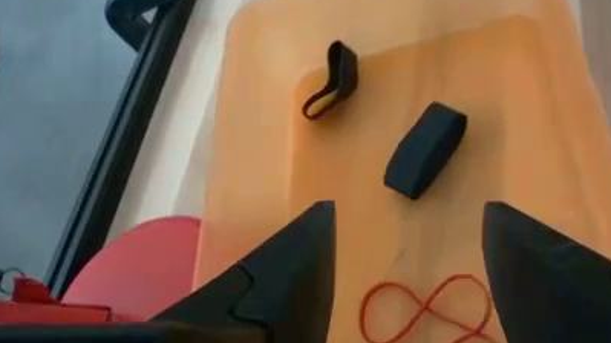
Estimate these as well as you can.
Input: What distance is the small dark block from the robot's fingertips? Round it.
Output: About 16 cm.
